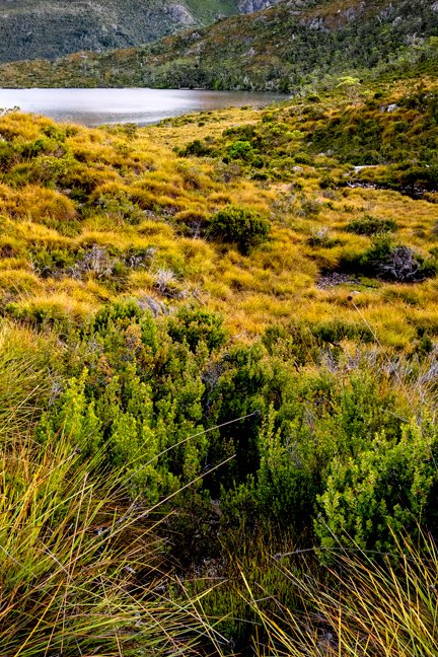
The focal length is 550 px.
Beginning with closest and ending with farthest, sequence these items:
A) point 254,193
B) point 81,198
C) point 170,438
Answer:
point 170,438
point 81,198
point 254,193

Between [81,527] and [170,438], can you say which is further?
[170,438]

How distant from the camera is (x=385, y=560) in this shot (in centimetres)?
265

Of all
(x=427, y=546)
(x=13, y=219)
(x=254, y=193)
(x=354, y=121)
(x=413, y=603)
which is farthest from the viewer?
(x=354, y=121)

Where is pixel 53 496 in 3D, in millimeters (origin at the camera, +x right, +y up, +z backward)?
(-752, -729, -2537)

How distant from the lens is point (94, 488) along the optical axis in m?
2.94

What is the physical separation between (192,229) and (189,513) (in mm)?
11069

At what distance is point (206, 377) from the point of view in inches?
186

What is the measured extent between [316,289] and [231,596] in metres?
8.70

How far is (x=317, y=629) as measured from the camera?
2.55 meters

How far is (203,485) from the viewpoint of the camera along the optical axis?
3.78 m

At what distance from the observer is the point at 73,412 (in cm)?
338

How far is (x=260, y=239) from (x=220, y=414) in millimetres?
9443

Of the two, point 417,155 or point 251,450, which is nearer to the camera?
point 251,450

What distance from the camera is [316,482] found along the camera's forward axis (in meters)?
3.48

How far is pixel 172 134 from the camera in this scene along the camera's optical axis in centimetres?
4318

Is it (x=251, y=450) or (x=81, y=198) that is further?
(x=81, y=198)

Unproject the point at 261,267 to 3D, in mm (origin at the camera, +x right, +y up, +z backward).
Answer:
(888, 1420, -11995)

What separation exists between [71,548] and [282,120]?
42.3 metres

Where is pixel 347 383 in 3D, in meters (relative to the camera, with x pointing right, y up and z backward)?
(1.06, -0.42, -4.90)

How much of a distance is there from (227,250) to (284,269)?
1.45 meters

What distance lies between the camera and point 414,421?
11.3 ft

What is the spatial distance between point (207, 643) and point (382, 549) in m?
0.91
